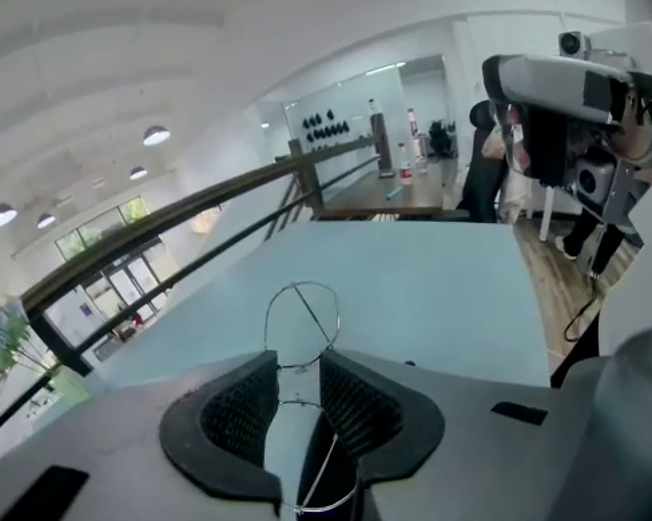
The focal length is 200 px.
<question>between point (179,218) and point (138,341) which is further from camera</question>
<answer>point (179,218)</answer>
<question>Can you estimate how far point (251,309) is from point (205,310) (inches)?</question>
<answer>about 6.2in</answer>
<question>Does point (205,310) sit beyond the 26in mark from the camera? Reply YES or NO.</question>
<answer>NO</answer>
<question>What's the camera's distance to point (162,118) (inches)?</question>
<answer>about 137.0in</answer>
